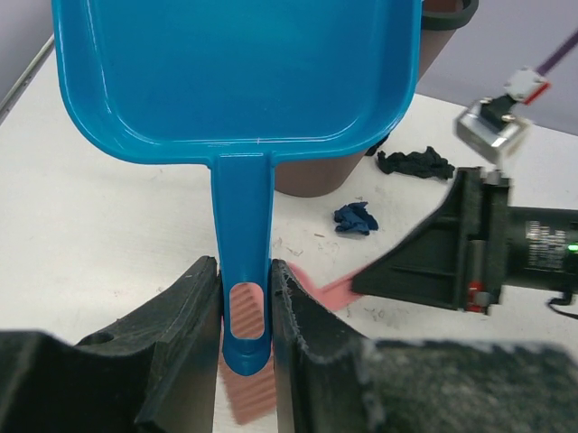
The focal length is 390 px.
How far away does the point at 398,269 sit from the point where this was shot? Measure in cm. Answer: Maybe 30.0 cm.
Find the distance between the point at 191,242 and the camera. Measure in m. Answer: Looks like 0.417 m.
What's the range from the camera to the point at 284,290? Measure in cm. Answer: 10.6 cm or so.
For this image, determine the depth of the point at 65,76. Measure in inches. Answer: The camera is 4.5 in from the point at 65,76.
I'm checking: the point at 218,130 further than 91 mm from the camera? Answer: yes
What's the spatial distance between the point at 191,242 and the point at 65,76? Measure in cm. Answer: Close to 31.4 cm.
